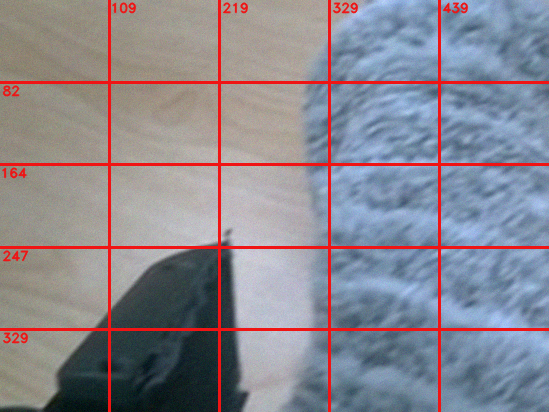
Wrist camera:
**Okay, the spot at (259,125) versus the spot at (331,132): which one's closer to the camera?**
the spot at (331,132)

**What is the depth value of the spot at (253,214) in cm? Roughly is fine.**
about 20 cm

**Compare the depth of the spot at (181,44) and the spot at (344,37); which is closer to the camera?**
the spot at (344,37)

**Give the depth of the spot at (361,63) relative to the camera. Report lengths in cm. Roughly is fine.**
about 12 cm

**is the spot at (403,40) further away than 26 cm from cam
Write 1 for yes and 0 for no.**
0

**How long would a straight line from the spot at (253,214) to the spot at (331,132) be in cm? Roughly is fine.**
about 8 cm

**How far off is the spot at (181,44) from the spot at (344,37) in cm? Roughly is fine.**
about 13 cm

